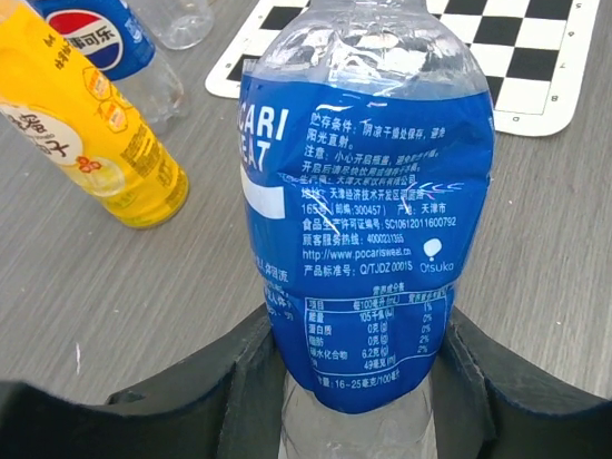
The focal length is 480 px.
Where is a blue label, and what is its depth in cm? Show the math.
Pixel: (366, 169)
Opposite edges: (348, 412), (369, 96)
Span in the image = √((369 - 348)² + (412 - 96)²) = 317 px
True span ≈ 6.7 cm
Depth = focal length × true span / span in the image = 480 × 6.7 / 317 = 10.1 cm
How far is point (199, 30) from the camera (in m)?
0.504
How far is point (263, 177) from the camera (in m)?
0.094
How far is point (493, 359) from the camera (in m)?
0.093
